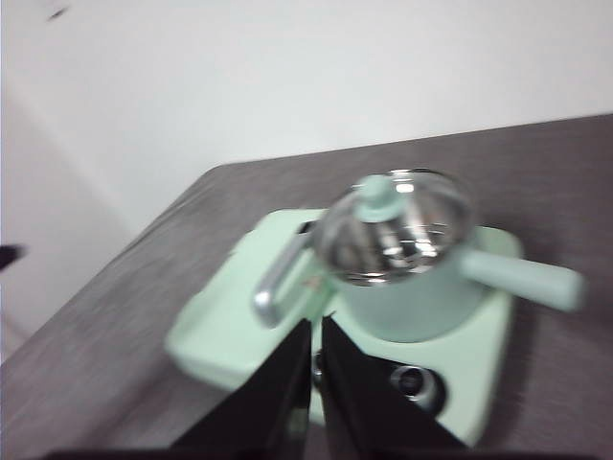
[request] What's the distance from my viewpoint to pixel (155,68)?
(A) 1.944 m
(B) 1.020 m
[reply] (B)
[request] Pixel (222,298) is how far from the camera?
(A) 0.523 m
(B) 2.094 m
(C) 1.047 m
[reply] (A)
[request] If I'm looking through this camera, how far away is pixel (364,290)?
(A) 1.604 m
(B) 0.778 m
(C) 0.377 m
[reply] (C)
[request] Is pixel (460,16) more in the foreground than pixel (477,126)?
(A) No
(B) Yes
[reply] (B)
